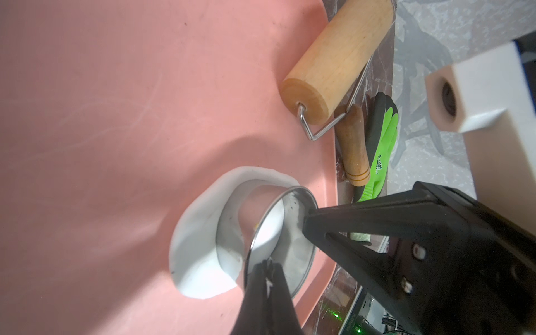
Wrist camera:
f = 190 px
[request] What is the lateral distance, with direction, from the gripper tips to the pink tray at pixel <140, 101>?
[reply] Left: 5.3 centimeters.
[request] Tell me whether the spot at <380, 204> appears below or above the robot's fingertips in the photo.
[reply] Above.
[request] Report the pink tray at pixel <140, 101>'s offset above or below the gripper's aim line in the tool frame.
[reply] Up: 7.5 centimeters.
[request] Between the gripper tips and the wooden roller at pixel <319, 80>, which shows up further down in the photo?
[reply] The gripper tips.
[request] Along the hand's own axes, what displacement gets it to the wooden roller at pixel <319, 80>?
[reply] Right: 3.2 centimeters, up: 8.0 centimeters, forward: 6.2 centimeters.
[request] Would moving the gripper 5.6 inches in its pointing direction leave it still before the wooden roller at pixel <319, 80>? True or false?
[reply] False.
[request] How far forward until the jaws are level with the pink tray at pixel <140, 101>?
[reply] About 2.0 centimeters.
